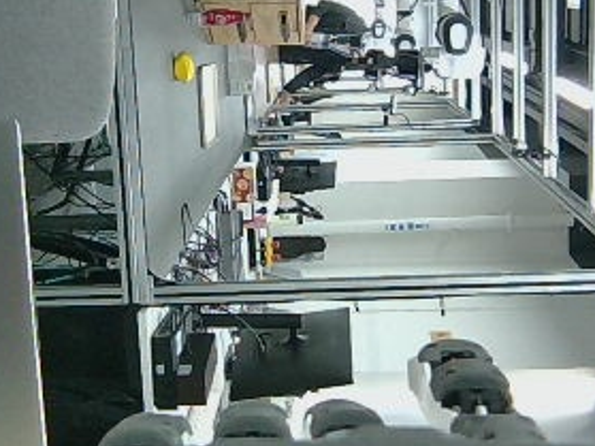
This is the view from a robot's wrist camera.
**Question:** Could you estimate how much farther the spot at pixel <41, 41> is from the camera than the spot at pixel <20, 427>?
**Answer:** approx. 31.5 cm

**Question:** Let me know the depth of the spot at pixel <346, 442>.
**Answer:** approx. 11.7 cm

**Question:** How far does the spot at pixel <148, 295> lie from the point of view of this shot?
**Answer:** approx. 207.8 cm

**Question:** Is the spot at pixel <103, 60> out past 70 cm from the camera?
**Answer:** yes

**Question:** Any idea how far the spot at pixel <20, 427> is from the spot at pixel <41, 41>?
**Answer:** approx. 51.4 cm

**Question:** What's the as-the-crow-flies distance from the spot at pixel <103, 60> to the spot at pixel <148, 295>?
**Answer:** approx. 94.8 cm

